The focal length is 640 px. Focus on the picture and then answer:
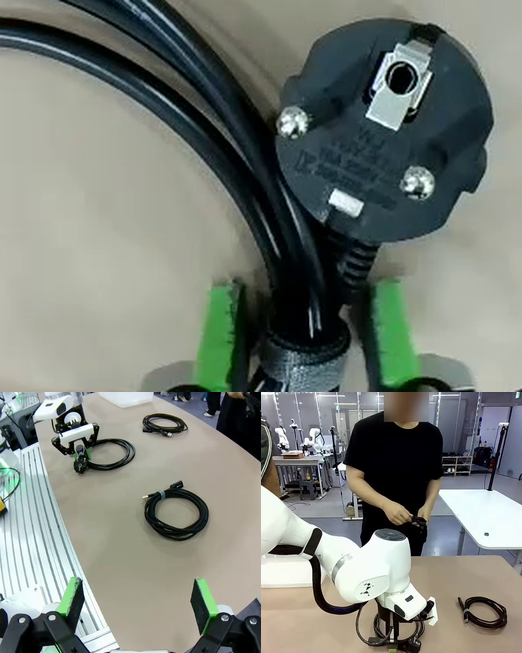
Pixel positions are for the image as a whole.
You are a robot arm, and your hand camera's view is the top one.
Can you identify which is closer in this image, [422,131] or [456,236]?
[422,131]

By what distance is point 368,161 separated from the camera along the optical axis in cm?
10.3

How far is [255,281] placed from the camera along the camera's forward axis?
0.510 ft

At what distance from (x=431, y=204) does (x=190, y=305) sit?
7.7 centimetres

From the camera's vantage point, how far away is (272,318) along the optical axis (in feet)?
0.45

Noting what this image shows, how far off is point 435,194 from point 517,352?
0.08m

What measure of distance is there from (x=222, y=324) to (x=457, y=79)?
0.07m

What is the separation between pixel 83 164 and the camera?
0.474 feet

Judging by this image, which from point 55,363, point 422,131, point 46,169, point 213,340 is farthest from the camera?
point 55,363

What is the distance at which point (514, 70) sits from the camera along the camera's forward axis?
0.13 meters

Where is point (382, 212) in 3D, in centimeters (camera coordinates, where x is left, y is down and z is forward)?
(-2.0, 0.3, 10.6)

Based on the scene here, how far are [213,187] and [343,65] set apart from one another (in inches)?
2.15

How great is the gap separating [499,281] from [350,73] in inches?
3.20

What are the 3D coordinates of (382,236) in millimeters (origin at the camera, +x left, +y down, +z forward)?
(-21, 7, 109)

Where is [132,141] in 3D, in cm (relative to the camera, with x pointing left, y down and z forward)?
(2.9, -1.2, 14.2)

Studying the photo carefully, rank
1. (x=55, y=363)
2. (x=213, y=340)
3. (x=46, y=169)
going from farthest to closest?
(x=55, y=363) > (x=46, y=169) > (x=213, y=340)

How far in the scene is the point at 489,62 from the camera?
0.423 feet

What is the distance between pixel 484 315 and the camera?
15.7 centimetres

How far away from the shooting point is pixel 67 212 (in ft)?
0.49

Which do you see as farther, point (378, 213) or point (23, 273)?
point (23, 273)

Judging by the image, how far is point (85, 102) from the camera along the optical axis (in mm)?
138

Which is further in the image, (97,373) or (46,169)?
(97,373)
